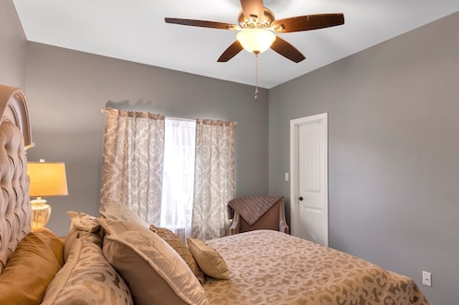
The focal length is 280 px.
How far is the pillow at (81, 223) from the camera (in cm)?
150.8
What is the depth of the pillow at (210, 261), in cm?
160.9
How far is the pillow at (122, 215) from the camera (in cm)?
161.2
